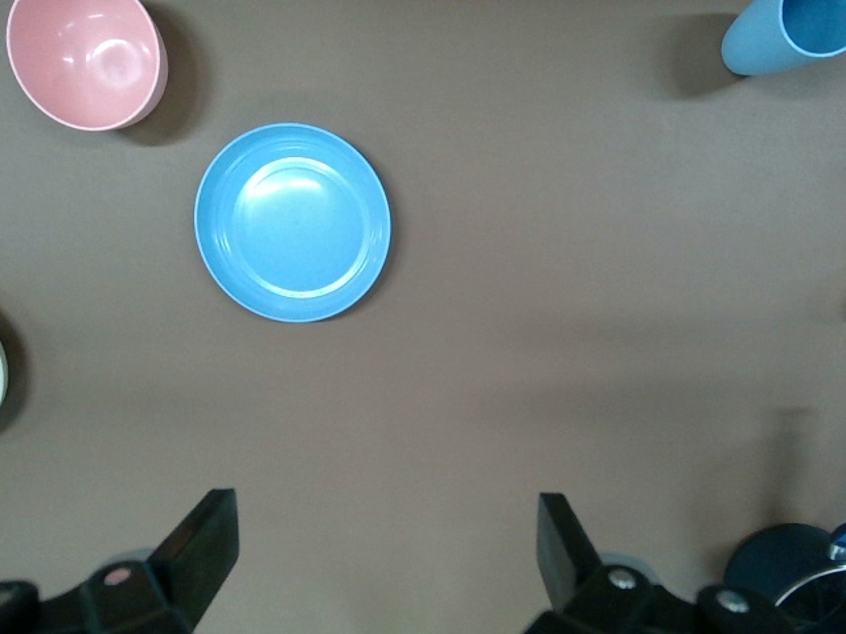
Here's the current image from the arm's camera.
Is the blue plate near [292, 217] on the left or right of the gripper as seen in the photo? left
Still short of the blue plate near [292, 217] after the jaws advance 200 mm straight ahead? yes
